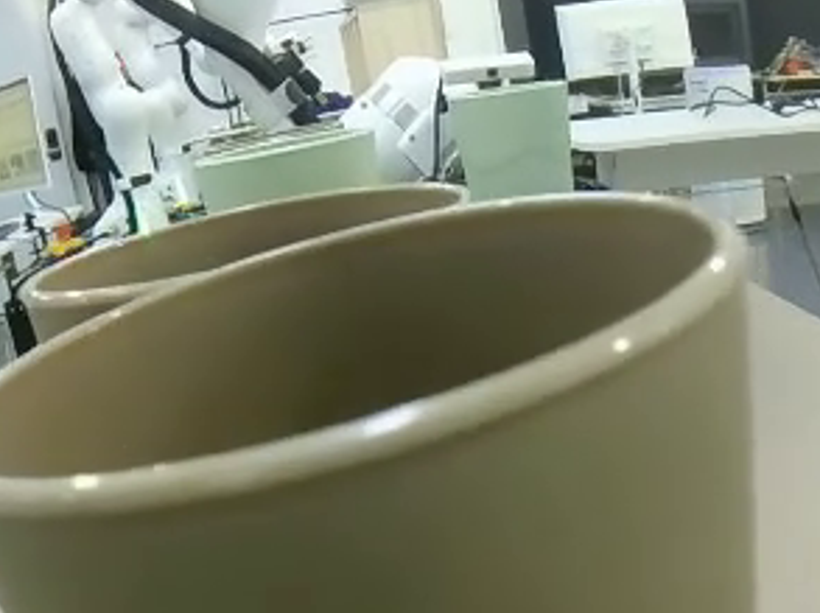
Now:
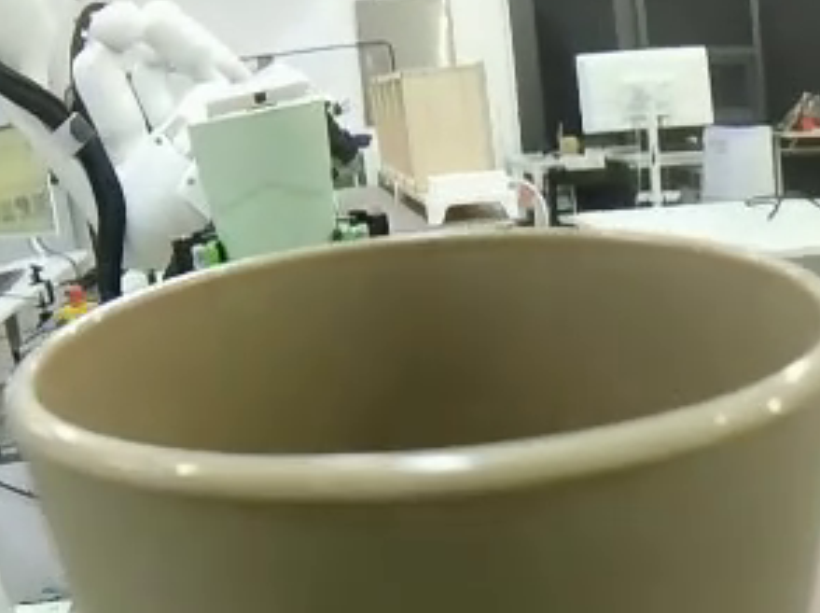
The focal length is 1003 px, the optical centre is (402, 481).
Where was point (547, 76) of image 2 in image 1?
[533, 29]
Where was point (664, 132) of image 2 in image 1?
[646, 77]
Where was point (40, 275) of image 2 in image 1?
[34, 223]
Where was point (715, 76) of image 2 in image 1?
[695, 22]
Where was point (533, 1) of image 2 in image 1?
out of view
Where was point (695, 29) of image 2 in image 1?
out of view
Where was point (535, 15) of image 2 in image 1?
out of view
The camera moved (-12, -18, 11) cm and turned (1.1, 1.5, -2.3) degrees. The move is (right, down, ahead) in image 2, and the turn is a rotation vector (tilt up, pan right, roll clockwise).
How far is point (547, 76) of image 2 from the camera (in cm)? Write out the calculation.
Same point in image 1: (533, 29)
Lens distortion: too large to triangulate
Depth ≈ 615.4 cm
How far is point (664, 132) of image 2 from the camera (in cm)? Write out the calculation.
Same point in image 1: (646, 77)
Lens distortion: too large to triangulate
Depth ≈ 524.9 cm
